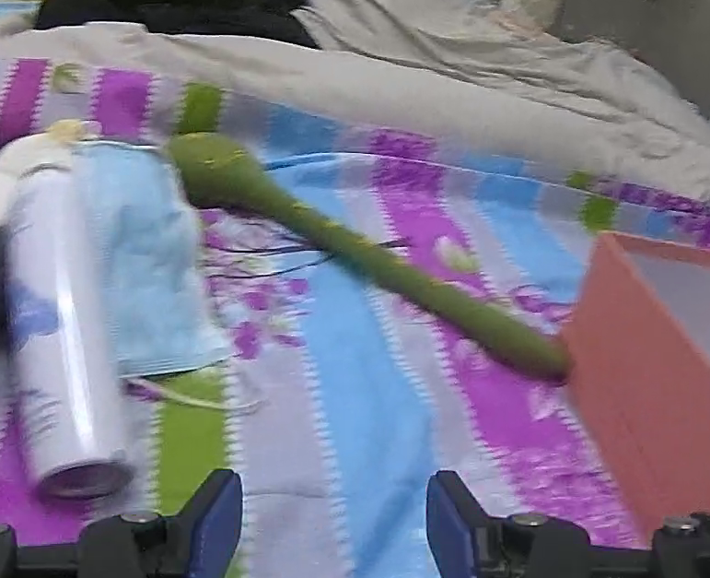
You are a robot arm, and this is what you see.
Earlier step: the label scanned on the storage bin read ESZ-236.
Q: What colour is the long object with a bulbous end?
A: Green
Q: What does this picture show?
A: A gripper's two dark jaws face a striped, flowery cloth on which several items lie, including a long club-shaped object, a face mask, a cylindrical can and a box.
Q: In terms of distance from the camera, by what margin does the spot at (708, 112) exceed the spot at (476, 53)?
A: 84.0 cm
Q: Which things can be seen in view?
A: There is a white can, a light blue face mask, a long green club-shaped object, a salmon-coloured box, a striped cloth and a pale crumpled fabric.
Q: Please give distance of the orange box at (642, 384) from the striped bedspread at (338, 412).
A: 20.8 cm
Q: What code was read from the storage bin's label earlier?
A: The label on the storage bin read ESZ-236.
